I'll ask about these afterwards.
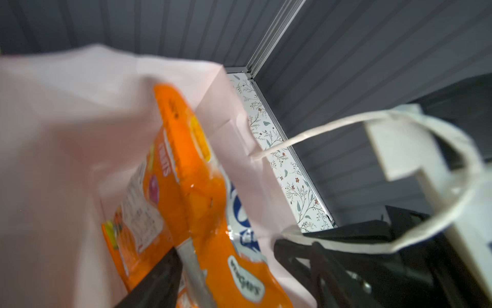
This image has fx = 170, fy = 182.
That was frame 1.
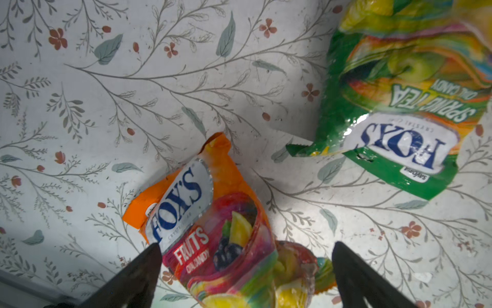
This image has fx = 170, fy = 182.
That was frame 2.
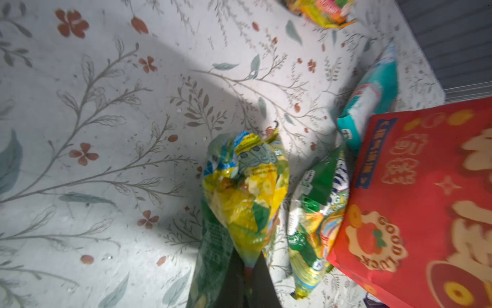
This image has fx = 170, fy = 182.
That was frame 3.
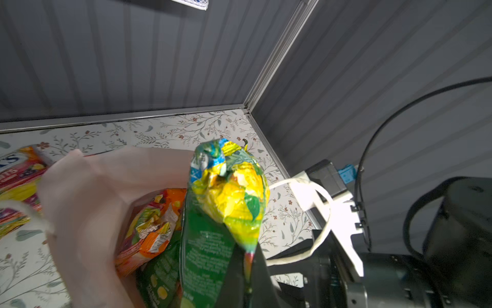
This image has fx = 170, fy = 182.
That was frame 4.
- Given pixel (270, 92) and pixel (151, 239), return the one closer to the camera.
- pixel (151, 239)
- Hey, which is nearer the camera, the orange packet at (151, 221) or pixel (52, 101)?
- the orange packet at (151, 221)
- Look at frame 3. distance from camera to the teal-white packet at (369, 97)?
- 240 mm
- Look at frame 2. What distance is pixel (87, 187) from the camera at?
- 174 mm
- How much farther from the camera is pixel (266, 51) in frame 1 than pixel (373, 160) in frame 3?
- 421 mm
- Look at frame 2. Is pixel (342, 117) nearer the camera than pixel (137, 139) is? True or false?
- true
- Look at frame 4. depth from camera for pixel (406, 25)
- 398 mm
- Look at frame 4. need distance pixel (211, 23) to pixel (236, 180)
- 508 mm
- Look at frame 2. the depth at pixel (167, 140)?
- 163 mm
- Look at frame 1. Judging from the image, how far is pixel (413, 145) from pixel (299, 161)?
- 593 mm
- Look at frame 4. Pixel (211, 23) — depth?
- 450 mm
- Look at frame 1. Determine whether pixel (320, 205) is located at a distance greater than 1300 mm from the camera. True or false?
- false
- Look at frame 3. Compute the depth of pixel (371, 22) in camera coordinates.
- 303 mm
